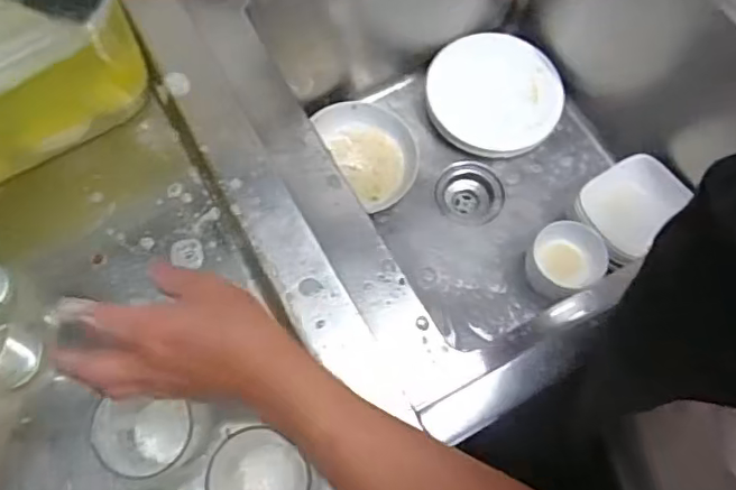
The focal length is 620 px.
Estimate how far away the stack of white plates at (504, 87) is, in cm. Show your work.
Edge pixels: (425, 97), (565, 97)
Physical size ≈ 24.6 cm
Apparent size = 565 − 425 = 140 px
Distance = focal length × physical size / apparent size = 620 × 24.6 / 140 = 108.9 cm
